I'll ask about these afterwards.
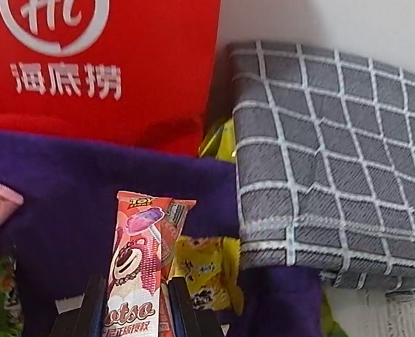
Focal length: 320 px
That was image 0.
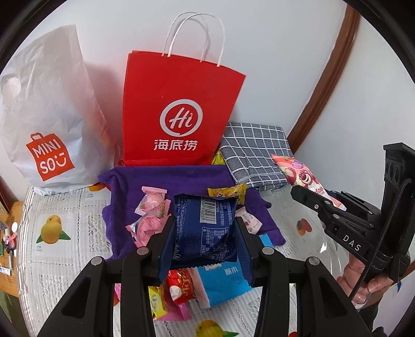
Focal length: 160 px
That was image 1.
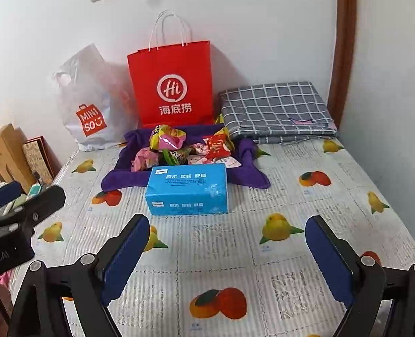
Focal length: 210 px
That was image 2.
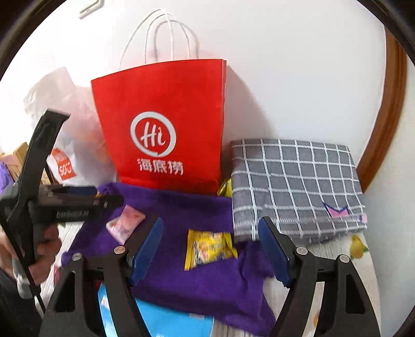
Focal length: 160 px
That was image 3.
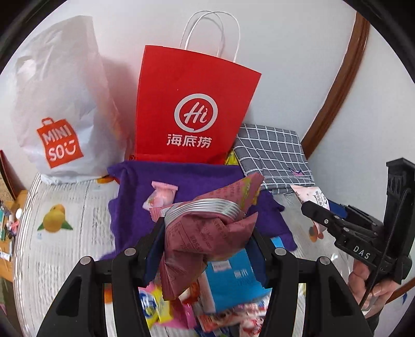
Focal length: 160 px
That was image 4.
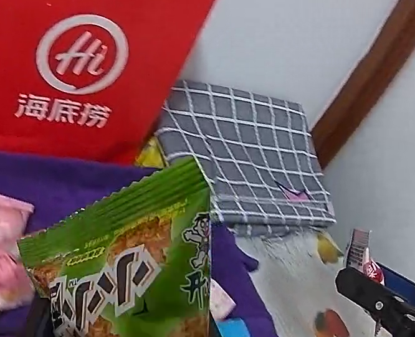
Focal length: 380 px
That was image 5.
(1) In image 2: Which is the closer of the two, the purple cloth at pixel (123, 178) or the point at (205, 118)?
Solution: The purple cloth at pixel (123, 178)
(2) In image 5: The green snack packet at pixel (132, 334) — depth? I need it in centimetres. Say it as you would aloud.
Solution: Nine centimetres
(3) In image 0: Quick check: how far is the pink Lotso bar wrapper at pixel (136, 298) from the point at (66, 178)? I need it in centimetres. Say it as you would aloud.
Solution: Nineteen centimetres
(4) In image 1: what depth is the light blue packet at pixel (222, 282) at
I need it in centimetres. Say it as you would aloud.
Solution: Nineteen centimetres
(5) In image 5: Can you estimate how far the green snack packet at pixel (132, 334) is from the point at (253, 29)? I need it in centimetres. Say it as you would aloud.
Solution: Fifty-three centimetres
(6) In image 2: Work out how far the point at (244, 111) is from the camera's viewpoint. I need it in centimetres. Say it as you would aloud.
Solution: Fifty-nine centimetres
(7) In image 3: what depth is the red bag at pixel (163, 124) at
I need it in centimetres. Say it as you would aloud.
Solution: Twenty-three centimetres
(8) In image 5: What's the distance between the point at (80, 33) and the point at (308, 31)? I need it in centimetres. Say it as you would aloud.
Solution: Forty-two centimetres
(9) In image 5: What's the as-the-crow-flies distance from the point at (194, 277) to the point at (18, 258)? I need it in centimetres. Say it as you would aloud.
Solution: Twenty centimetres
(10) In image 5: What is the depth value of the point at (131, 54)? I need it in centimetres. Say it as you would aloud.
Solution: Thirty-five centimetres
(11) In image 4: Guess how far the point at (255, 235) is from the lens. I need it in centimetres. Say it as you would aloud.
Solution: Nine centimetres
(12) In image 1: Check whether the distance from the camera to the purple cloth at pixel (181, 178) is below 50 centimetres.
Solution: Yes
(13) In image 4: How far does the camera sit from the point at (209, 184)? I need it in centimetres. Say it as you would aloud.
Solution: Thirty-seven centimetres
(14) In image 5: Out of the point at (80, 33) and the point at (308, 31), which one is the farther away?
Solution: The point at (308, 31)
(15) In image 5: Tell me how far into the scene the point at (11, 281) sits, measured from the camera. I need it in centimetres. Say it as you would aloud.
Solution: Twenty-four centimetres
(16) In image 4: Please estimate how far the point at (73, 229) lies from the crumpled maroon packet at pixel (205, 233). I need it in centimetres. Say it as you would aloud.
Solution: Twenty-six centimetres
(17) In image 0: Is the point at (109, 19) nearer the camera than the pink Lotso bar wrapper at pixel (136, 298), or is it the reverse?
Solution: The pink Lotso bar wrapper at pixel (136, 298)
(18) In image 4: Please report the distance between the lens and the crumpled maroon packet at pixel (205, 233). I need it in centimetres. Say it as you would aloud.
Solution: Nine centimetres
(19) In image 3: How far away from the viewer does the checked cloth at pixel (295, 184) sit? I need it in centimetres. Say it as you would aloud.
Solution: Twenty-nine centimetres
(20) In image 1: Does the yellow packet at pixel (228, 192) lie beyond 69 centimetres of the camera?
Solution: No
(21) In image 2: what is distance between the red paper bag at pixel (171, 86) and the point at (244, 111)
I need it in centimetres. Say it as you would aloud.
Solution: Twenty-three centimetres
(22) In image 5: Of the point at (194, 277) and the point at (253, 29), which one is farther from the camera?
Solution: The point at (253, 29)
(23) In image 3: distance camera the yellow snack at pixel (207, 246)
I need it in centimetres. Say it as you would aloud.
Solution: Twenty-one centimetres
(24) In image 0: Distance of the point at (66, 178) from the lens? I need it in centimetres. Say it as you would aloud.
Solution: Twenty-five centimetres
